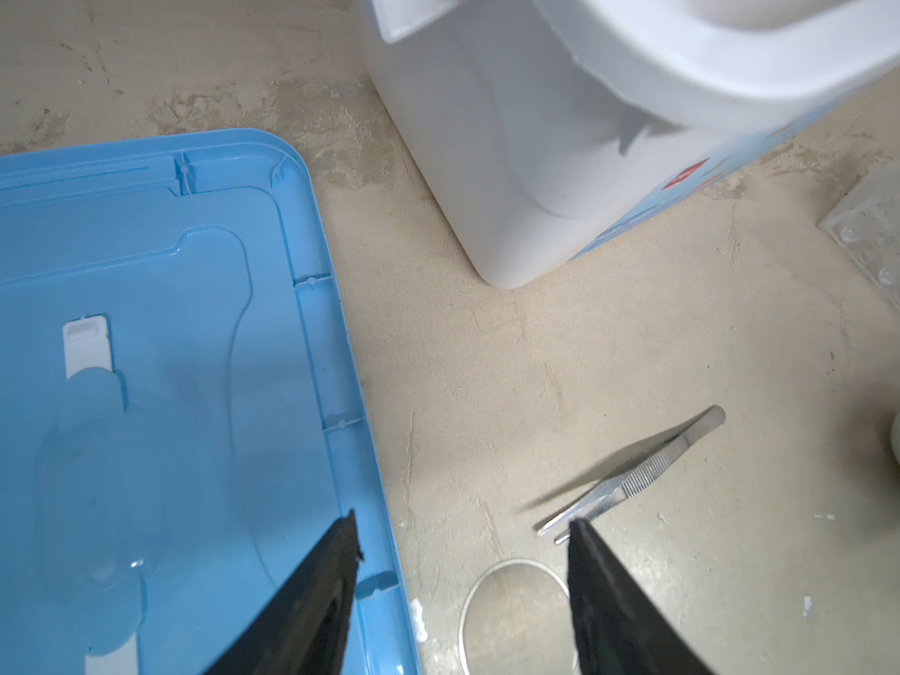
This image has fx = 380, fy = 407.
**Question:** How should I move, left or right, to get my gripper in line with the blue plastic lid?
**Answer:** Left.

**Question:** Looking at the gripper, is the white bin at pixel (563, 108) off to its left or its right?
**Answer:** Right.

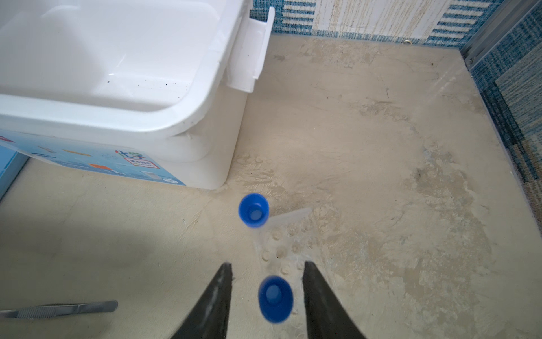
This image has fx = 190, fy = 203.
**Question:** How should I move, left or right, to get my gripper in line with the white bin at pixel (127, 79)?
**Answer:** Left.

